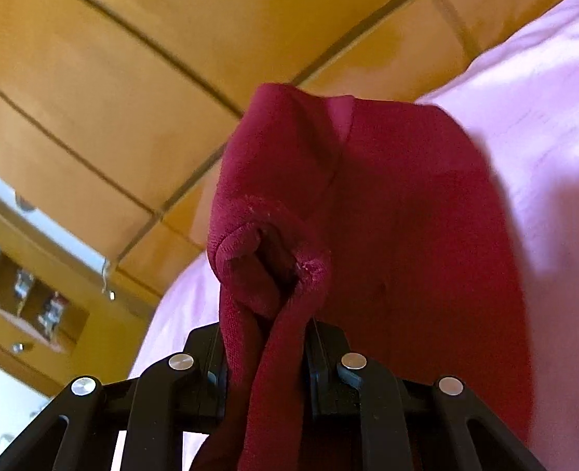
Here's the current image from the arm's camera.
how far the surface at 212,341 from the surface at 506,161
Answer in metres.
0.289 metres or so.

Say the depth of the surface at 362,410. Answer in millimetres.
The depth is 64 millimetres.

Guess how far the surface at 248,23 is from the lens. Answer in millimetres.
It's about 408 millimetres away.

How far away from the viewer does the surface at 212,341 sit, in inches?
The surface at 212,341 sits about 3.6 inches away.

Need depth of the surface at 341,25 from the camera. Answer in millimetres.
The surface at 341,25 sits about 397 millimetres away.

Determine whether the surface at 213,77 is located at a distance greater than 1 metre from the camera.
No.

